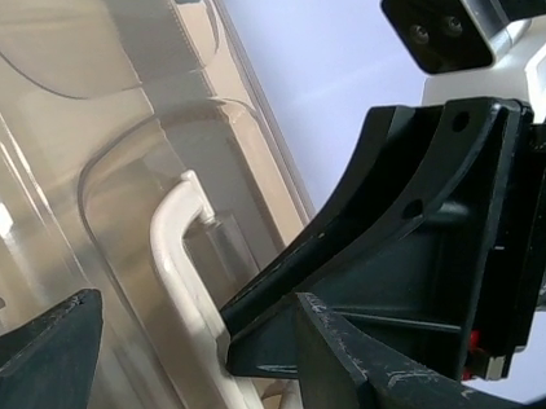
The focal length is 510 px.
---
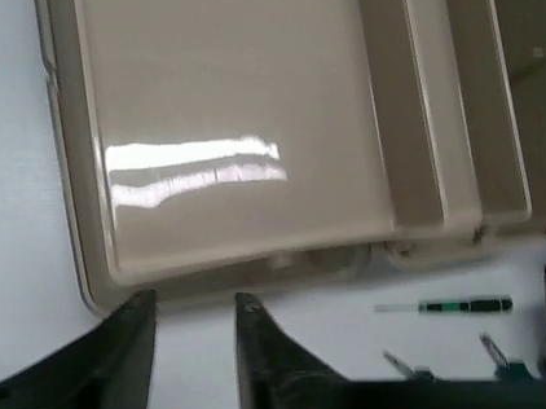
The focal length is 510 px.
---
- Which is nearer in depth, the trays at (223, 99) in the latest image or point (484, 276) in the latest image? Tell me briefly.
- The trays at (223, 99) in the latest image, I think.
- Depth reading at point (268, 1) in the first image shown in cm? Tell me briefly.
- Approximately 71.1 centimetres.
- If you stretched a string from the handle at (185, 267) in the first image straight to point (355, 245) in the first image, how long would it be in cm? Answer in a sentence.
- My estimate is 5.9 centimetres.
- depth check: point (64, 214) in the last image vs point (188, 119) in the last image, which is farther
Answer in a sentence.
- Point (64, 214) in the last image is further away.
